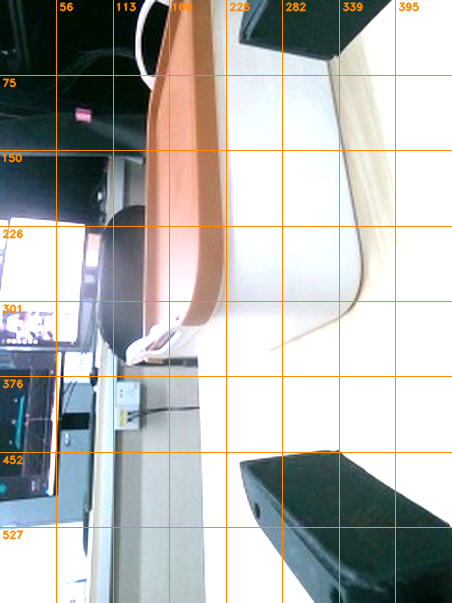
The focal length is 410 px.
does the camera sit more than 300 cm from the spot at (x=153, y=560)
no
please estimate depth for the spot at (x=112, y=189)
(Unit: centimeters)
182.3 cm
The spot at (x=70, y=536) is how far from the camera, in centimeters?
390.5 cm
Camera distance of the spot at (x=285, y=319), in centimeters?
23.6 cm
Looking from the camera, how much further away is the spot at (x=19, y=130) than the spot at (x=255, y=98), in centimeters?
114.3 cm
